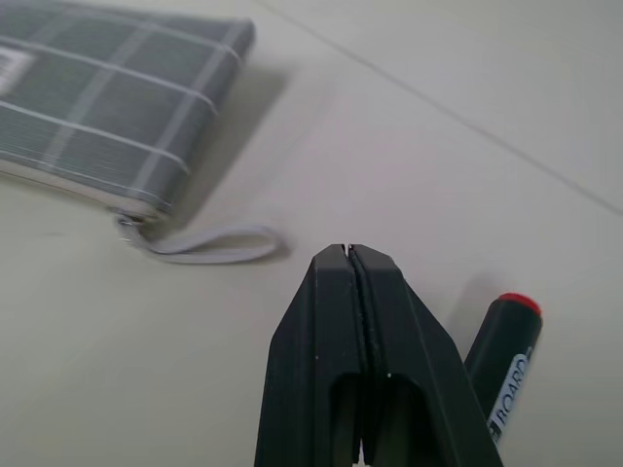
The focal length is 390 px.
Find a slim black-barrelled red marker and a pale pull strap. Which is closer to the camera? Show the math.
Slim black-barrelled red marker: pixel (506, 365), depth ≈ 13.4 cm
Pale pull strap: pixel (209, 244), depth ≈ 16.1 cm
Compare the depths: 13.4 < 16.1
Closer: slim black-barrelled red marker
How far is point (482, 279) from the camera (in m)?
0.17
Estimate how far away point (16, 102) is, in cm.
16.7
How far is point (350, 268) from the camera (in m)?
0.08
